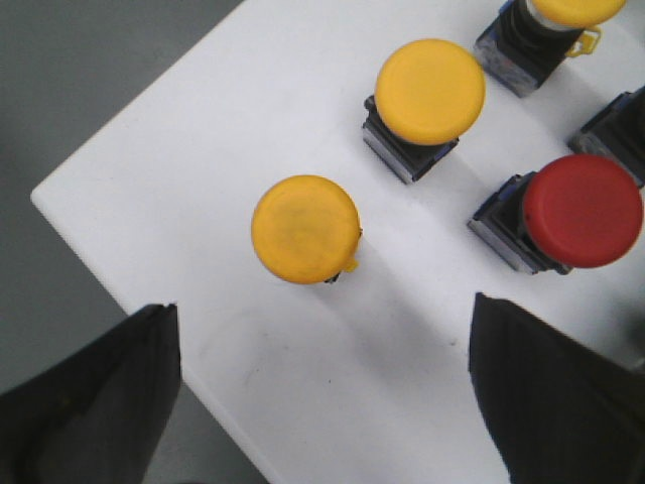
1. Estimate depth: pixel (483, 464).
227 millimeters
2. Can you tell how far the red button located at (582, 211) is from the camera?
165 millimeters
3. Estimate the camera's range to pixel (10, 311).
1012 millimeters
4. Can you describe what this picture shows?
Two dark gripper fingers reach over a white surface holding several round yellow-orange and red caps, some with black blocks visible beneath them, against a dark grey background.
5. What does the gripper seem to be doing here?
It seems to be picking up or placing one of the button-like parts.
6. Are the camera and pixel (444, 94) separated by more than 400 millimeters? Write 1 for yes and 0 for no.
0
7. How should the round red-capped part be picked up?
Gently, by its sides
